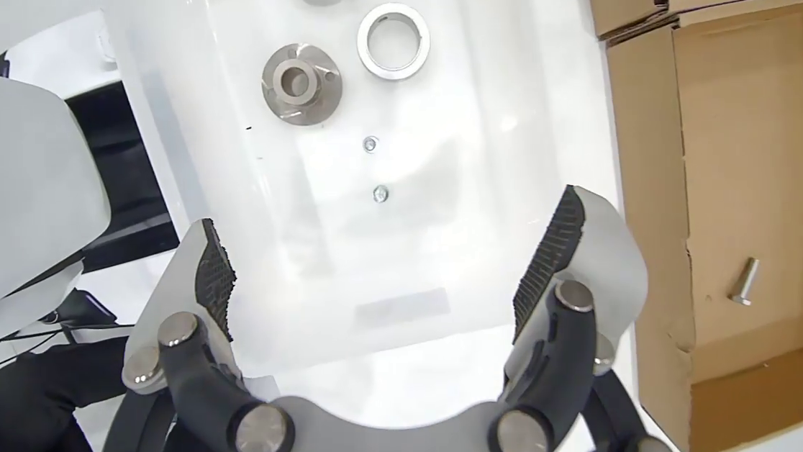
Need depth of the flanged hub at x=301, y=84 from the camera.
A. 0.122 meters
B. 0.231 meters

B.

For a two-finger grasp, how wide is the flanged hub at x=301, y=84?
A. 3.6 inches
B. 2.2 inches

B.

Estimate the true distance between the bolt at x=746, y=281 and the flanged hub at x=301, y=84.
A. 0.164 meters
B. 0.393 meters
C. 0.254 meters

B.

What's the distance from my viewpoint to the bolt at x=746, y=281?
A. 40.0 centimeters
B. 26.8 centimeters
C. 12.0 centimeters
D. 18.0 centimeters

B.

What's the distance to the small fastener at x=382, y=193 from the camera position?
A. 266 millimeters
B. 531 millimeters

A.

